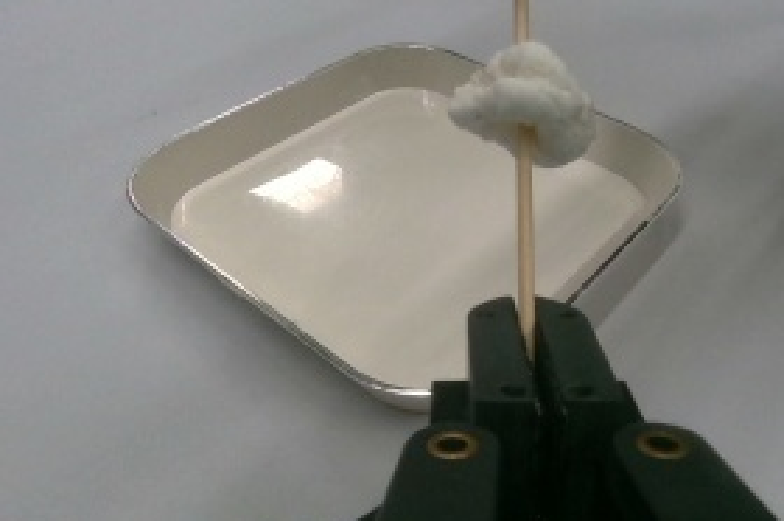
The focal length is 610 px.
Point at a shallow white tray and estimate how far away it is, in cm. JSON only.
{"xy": [334, 197], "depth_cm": 22.3}
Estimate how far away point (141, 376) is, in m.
0.17
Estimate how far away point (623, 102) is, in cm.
28.3
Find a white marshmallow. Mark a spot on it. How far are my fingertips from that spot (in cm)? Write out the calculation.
Where the fingertips would meet: pixel (511, 354), depth ≈ 11.4 cm
White marshmallow: pixel (522, 91), depth ≈ 12.0 cm
Forward = object depth − fingertip depth = 12.0 − 11.4 = 0.6 cm
Right of the fingertips ≈ 0.3 cm
Down from the fingertips ≈ -5.1 cm
Distance = √(forward² + right² + down²) = √(0.6² + 0.3² + (-5.1)²) = 5.1 cm
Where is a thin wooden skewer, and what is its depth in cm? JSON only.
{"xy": [527, 315], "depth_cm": 10.3}
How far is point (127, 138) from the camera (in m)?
0.25
